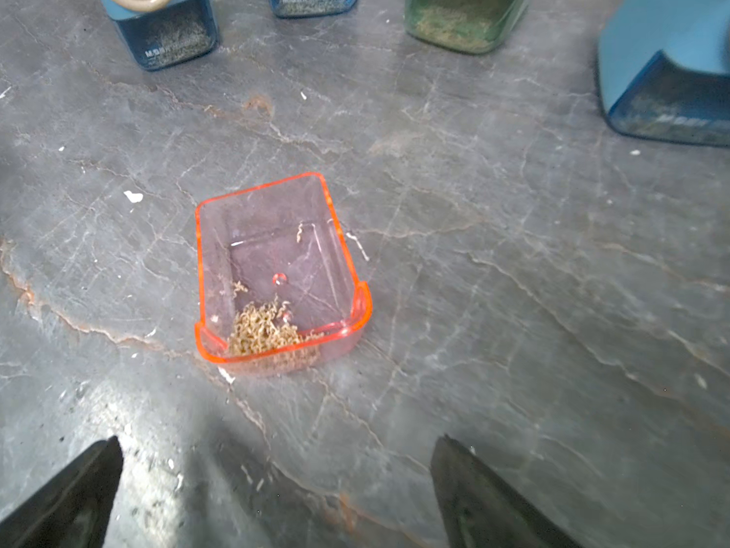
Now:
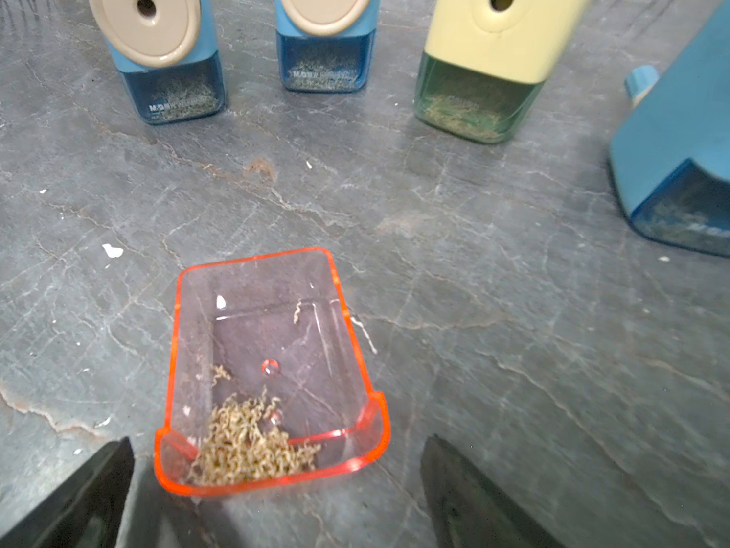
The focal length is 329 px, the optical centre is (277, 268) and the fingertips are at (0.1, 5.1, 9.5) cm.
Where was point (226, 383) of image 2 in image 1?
[244, 295]
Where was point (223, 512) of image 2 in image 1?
[251, 386]
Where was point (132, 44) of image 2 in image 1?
out of view
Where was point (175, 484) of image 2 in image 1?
[215, 356]
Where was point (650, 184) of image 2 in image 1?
[626, 80]
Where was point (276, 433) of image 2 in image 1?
[287, 326]
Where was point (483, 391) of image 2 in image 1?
[458, 282]
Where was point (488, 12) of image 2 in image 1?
out of view
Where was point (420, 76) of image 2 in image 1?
out of view
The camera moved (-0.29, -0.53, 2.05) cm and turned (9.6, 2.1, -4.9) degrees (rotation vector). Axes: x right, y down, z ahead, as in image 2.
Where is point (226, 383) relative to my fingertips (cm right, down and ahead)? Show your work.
Match in image 1: (244, 295)
Lens distortion: small, but non-square pixels can throw off triangulation
Depth by eye ≈ 11.5 cm
Right of the camera ≈ -1.8 cm
Down from the camera ≈ 3.7 cm
Offset = (right, down, depth) - fingertips = (-1.8, 3.7, 11.5) - (0.1, 5.1, 9.5) = (-1.9, -1.4, 2.0) cm
Between the fingers? no
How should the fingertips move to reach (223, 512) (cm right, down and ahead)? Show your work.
Match in image 1: (251, 386)
Lens distortion: small
With the camera's turn undone = (251, 386) rotated by (-9.6, -2.1, 4.9) degrees = (223, 450)
Disparity in y = 450 - 512 = -62 px
Pixels from centre = 450 - 268 = 182 px
Depth = (focal length × move down - pixels from centre × move ahead) / disparity = (329 × (-0.53) - 182 × 2.05) / (-62) = (-174.37 - 373.1) / (-62) = -547.47 / (-62) = 8.8 cm
Right of the camera ≈ -1.4 cm
Down from the camera ≈ 6.1 cm
Offset = (right, down, depth) - fingertips = (-1.4, 6.1, 8.8) - (0.1, 5.1, 9.5) = (-1.5, 1.0, -0.7) cm
Between the fingers? yes
